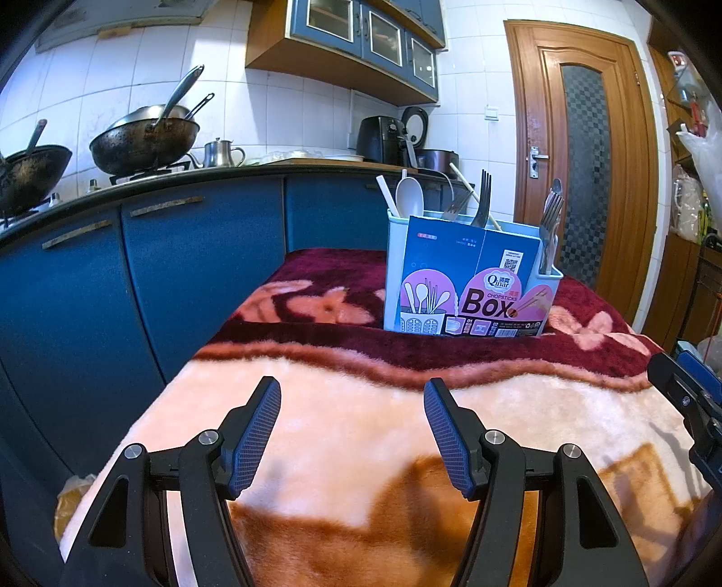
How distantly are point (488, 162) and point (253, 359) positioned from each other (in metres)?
1.613

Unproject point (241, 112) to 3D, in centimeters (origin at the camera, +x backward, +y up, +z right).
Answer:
(-84.4, 79.1, -45.6)

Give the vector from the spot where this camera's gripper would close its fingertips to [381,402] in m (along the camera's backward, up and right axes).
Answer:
(-0.052, -0.029, 0.018)

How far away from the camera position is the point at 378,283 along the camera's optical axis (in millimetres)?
390

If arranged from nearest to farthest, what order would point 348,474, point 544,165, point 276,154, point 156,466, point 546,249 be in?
point 156,466 → point 348,474 → point 546,249 → point 276,154 → point 544,165

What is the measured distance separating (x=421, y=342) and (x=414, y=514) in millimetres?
159

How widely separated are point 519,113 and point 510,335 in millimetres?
1509

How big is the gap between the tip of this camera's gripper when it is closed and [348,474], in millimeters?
54

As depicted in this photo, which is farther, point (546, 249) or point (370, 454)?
point (546, 249)

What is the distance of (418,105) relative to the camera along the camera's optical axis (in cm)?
139.2

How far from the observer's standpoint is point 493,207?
4.498 ft

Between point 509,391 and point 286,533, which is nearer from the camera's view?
point 286,533

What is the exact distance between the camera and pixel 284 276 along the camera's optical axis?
41.5 cm

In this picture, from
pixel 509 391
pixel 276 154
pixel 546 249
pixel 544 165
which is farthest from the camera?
pixel 544 165

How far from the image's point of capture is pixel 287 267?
1.484 ft

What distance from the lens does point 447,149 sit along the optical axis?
1.413 meters

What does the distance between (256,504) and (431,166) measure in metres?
1.523

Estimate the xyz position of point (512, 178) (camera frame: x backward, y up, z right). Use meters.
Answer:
(-1.227, 0.719, 0.868)

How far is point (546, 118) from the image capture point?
0.929m

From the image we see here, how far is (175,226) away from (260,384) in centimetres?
49.1

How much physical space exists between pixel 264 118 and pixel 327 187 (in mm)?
620

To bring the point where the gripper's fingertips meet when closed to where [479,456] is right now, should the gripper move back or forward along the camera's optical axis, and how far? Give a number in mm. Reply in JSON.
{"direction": "back", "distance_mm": 62}

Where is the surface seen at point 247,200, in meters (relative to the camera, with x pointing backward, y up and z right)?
(-0.540, 0.236, -0.233)

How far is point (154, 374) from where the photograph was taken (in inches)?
18.62

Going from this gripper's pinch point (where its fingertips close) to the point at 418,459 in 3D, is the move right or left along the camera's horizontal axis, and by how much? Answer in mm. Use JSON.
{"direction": "right", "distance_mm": 36}

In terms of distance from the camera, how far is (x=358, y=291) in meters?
0.361

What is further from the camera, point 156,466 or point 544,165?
point 544,165
